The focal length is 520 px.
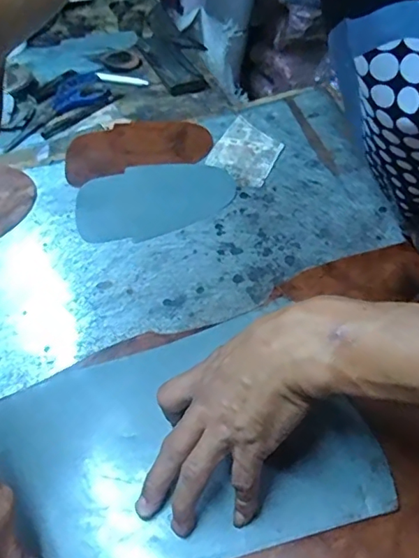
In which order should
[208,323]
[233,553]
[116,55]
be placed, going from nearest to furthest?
[233,553], [208,323], [116,55]

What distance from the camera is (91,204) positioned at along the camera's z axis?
551 mm

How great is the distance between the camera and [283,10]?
1933mm

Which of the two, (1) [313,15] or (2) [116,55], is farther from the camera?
(1) [313,15]

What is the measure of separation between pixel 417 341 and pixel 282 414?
89mm

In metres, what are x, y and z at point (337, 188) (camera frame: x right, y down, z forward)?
(0.130, -0.092, 0.529)

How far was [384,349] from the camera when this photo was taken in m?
0.268

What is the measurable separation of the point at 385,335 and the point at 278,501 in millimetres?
152

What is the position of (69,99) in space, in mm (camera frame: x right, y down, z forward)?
(-192, -247, 714)

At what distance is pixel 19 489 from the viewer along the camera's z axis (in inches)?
14.42

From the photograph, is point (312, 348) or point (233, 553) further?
point (233, 553)

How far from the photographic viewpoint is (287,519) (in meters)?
0.344

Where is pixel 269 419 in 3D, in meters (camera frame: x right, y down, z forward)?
(0.035, 0.082, 0.306)

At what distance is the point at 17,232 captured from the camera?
0.531 m

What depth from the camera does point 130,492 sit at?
1.185 feet

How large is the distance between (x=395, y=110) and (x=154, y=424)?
0.876 ft

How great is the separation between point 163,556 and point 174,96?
571 mm

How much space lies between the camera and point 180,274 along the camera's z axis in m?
0.482

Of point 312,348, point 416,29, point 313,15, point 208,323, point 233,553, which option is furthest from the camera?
point 313,15

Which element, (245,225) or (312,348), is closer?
(312,348)

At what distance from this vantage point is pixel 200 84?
716 mm

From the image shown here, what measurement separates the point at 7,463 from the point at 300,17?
76.05 inches

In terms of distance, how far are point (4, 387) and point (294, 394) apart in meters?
0.248
